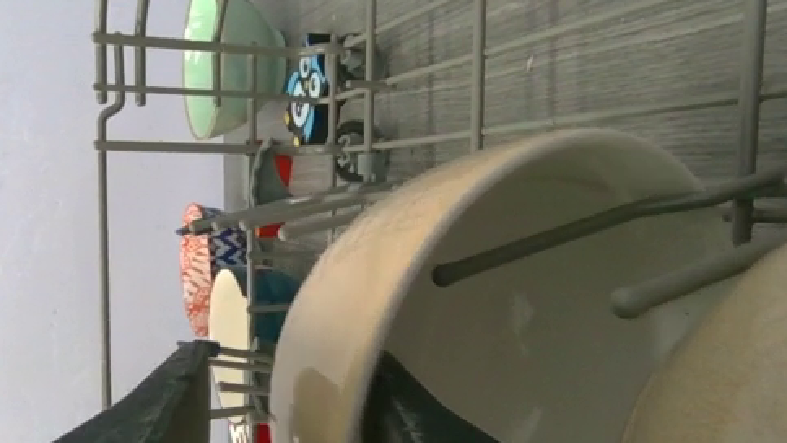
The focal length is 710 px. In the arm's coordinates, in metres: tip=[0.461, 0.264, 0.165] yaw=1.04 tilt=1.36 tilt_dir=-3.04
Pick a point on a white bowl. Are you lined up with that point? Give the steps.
White bowl: pixel (514, 344)
Spot straight below the gripper: (618, 350)
Error right in the image: about -0.016 m
Error up in the image: about 0.001 m
Image right, in the arm's axes = (cos(yaw), sin(yaw)) = (cos(1.04), sin(1.04)) = (0.506, 0.862)
Image up, in the arm's axes = (-sin(yaw), cos(yaw)) = (-0.862, 0.506)
Move = error right * image right + error up * image up = -0.016 * (0.506, 0.862) + 0.001 * (-0.862, 0.506) = (-0.009, -0.013) m
New position = tip + move = (0.461, 0.264) + (-0.009, -0.013) = (0.452, 0.251) m
Length of the move = sqrt((-0.009)^2 + (-0.013)^2) = 0.016 m
Lined up (within 0.02 m)? 0.016 < 0.02, so yes
